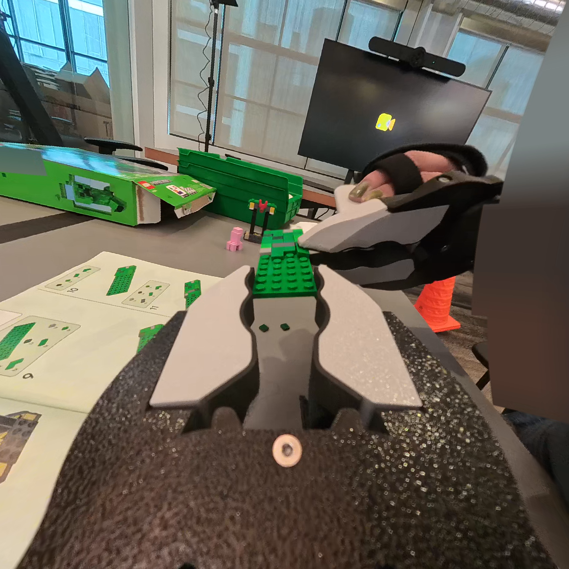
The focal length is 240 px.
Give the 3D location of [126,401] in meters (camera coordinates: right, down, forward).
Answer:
(-0.041, 0.030, 0.062)

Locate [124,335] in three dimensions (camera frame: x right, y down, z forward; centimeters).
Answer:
(-13.5, 4.3, 20.2)

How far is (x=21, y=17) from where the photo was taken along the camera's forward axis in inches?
123.89

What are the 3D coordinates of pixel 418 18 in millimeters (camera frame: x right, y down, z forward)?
(1623, -3211, 2882)

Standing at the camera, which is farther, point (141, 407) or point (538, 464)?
point (538, 464)

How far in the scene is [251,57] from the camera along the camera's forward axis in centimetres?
336.3

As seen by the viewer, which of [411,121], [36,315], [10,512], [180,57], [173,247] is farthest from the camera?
[180,57]

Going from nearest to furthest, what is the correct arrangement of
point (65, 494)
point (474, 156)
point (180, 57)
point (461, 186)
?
point (65, 494) → point (461, 186) → point (474, 156) → point (180, 57)

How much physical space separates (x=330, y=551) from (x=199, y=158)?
658 millimetres

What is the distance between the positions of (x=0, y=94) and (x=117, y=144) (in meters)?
2.59

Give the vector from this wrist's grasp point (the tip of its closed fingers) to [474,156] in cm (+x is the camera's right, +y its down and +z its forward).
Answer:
(13.6, -8.3, 2.7)

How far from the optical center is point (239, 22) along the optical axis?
3.20 meters

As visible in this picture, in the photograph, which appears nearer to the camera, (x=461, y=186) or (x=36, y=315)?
(x=461, y=186)

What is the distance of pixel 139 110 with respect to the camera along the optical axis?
3382mm

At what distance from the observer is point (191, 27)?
10.567 ft

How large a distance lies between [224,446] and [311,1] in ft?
15.62

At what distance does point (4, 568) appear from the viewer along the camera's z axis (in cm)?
8.7

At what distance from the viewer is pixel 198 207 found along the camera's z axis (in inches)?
19.02

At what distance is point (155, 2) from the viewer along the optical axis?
3081 mm

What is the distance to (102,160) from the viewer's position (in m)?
0.47

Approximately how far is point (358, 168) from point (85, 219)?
2746 millimetres

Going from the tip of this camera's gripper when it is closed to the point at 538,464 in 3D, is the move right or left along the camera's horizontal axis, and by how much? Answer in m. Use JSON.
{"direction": "right", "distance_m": 0.202}

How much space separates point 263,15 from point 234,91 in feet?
3.00

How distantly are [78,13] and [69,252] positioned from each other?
16.812 feet

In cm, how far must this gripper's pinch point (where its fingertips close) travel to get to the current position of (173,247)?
30.2

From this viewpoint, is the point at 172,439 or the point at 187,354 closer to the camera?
the point at 172,439

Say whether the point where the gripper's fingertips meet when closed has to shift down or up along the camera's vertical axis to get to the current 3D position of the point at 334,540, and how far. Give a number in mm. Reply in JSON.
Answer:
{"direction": "down", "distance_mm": 51}
